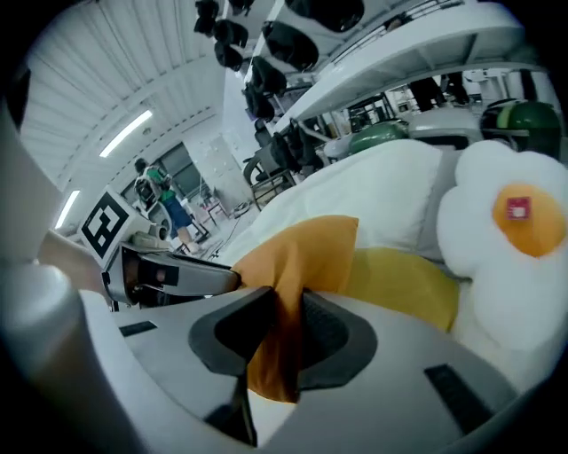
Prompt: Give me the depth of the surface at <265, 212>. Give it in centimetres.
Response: ~56.5 centimetres

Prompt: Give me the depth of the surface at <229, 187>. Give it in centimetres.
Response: ~379.6 centimetres

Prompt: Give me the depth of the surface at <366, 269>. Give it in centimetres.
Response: ~24.2 centimetres

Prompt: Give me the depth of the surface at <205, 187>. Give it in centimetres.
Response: ~364.5 centimetres

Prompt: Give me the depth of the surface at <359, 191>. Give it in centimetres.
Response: ~36.8 centimetres

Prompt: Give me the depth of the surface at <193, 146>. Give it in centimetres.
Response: ~327.6 centimetres

